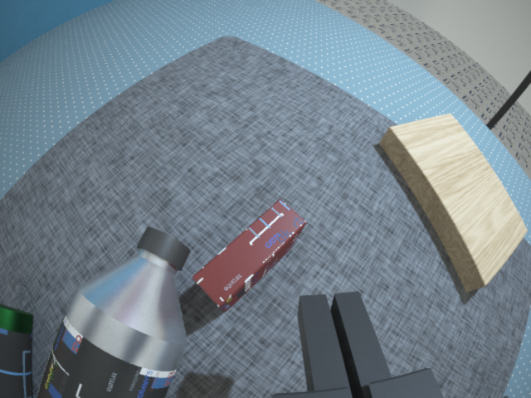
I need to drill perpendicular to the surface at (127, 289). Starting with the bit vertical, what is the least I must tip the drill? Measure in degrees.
34 degrees.
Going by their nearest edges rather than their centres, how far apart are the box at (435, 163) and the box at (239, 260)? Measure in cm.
13.1 cm.
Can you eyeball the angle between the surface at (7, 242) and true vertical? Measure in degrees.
90 degrees.
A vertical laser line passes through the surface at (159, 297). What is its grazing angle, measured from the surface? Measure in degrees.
36 degrees.
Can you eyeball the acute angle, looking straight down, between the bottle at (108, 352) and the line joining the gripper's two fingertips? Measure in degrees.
69 degrees.
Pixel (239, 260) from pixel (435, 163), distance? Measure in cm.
19.8 cm.
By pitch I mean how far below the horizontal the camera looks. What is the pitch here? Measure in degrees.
62 degrees.
